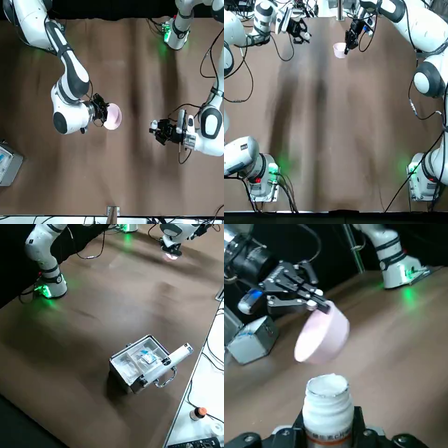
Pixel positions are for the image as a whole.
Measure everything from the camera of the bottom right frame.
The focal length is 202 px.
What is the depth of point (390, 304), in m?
0.835
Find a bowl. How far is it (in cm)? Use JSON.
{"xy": [323, 335], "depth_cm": 30.3}
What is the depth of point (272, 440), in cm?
10.3
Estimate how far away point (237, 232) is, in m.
0.354
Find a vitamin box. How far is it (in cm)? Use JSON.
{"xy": [328, 416], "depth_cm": 11.8}
